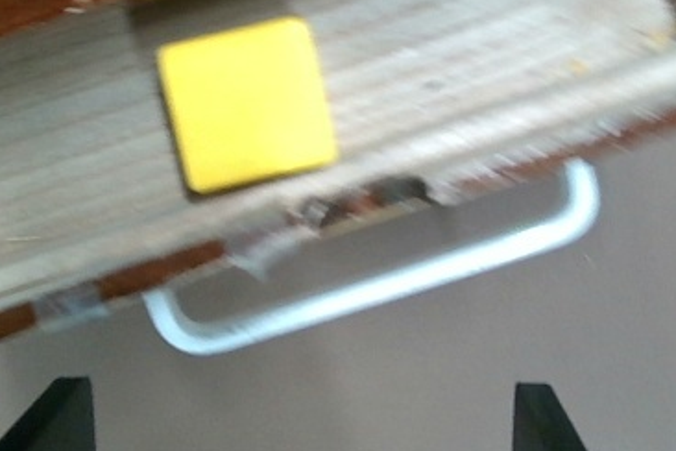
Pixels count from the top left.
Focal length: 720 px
1. so is the white handle left of the tool tip or what
Answer in JSON.
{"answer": true}
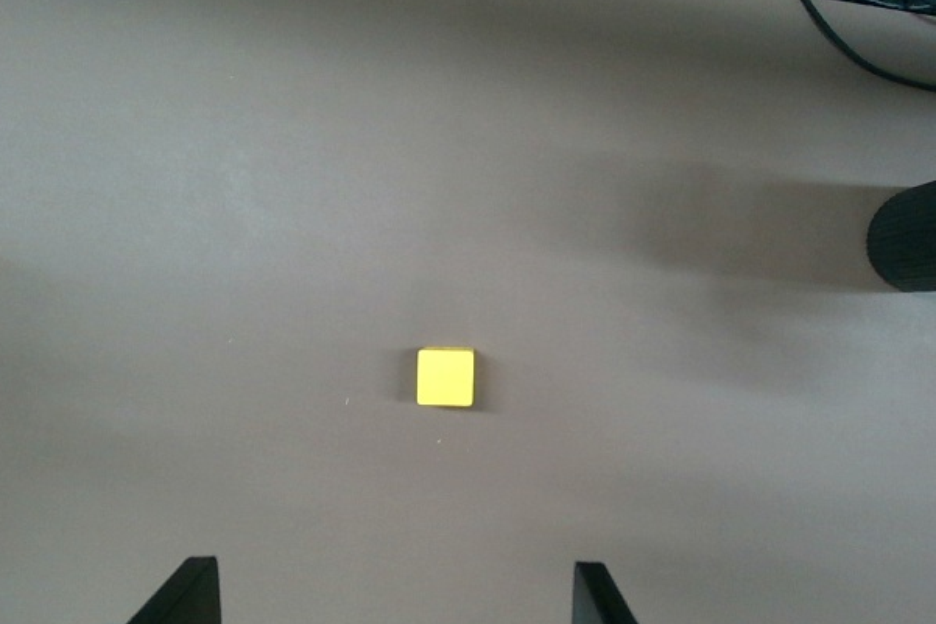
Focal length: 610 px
2. so is the small square left of the tool tip or what
Answer in JSON.
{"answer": false}
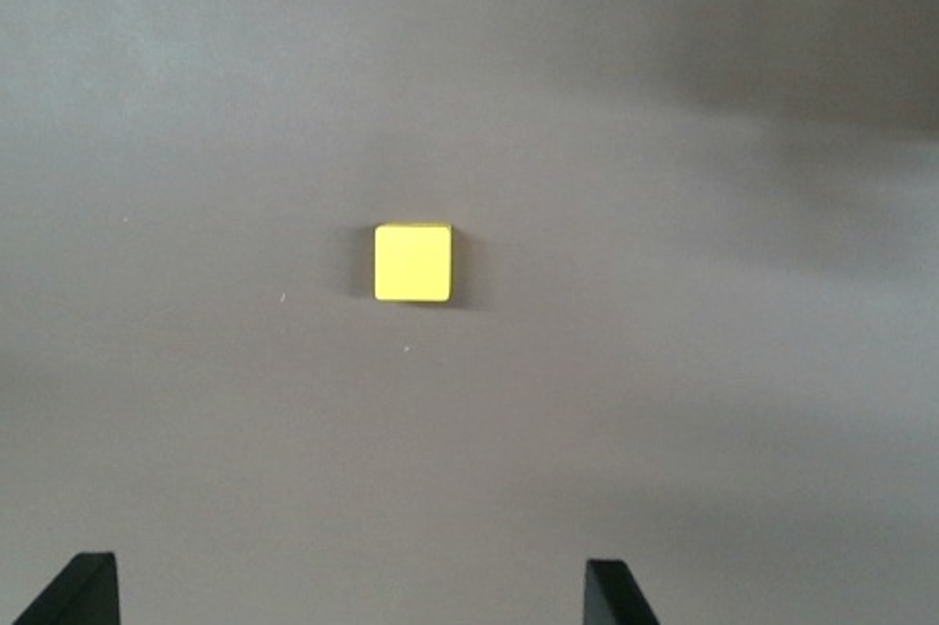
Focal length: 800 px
3. so is the small square left of the tool tip or what
Answer in JSON.
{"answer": false}
